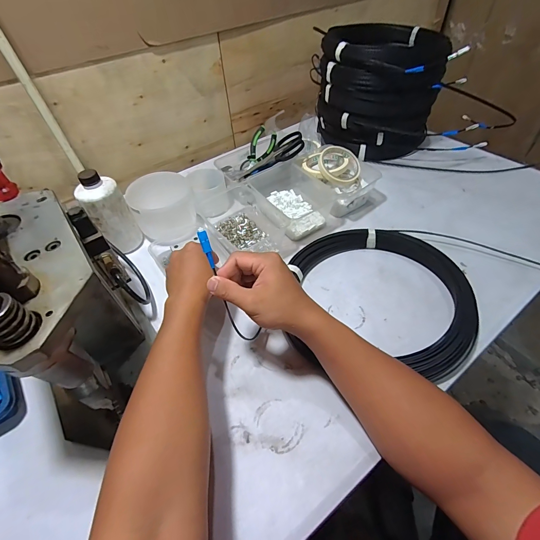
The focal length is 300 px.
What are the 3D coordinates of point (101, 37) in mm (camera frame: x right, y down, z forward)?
(-358, -493, 630)

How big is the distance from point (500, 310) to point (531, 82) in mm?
1046

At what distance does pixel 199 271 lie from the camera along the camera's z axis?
0.413 m

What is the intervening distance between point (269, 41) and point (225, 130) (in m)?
0.267

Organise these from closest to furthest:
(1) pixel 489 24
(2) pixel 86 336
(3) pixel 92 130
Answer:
(2) pixel 86 336
(3) pixel 92 130
(1) pixel 489 24

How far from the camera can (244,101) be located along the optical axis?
3.018 ft

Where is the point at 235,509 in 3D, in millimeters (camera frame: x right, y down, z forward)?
(-38, 261, 324)

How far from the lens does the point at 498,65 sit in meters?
1.058

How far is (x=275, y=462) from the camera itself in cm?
35.4

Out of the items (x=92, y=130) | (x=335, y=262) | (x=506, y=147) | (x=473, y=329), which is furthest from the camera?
(x=506, y=147)

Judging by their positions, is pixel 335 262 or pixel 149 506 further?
pixel 335 262

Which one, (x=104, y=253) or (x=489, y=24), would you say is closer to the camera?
(x=104, y=253)

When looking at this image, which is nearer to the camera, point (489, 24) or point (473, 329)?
point (473, 329)

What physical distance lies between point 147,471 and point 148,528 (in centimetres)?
3.7

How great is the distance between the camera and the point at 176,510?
9.17 inches

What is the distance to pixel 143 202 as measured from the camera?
1.854 feet

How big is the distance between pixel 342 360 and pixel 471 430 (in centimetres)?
14.2

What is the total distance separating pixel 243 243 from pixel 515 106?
1193 millimetres

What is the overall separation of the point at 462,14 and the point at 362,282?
48.90 inches

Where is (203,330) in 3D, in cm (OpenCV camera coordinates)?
(-10.6, 9.7, 47.8)

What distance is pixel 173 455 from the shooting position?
0.258 metres

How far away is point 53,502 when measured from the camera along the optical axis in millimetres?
346

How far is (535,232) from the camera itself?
538mm
